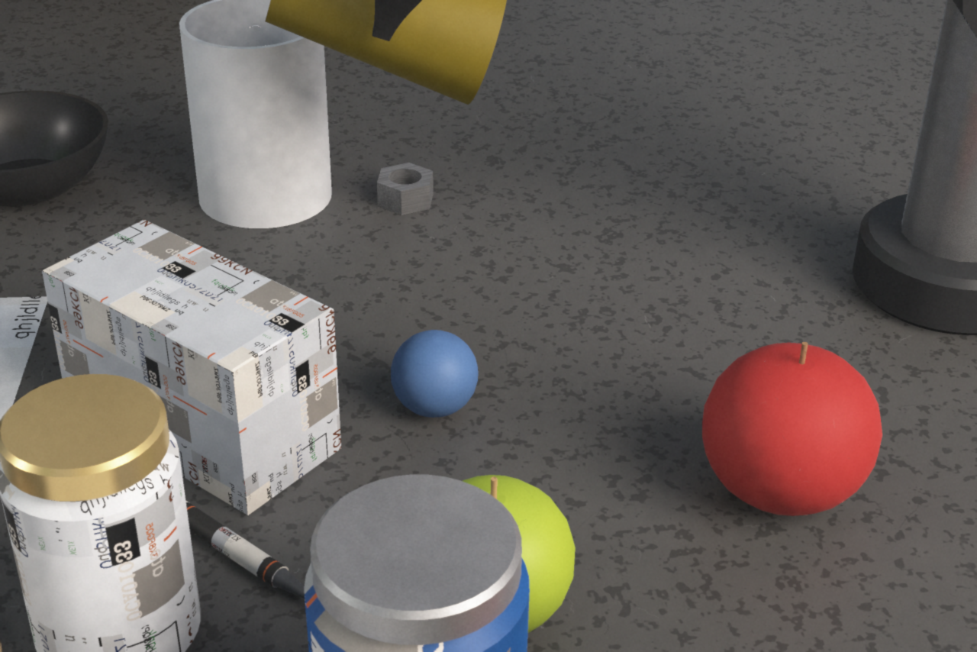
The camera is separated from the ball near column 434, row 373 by 68.3 cm.
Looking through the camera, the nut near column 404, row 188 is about 86.9 cm away.
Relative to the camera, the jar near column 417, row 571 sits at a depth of 46.4 cm.
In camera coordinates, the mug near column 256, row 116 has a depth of 82.0 cm.
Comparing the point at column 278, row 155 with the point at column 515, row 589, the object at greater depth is the point at column 278, row 155.
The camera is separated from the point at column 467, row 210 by 88.3 cm.
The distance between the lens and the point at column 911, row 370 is 74.9 cm.
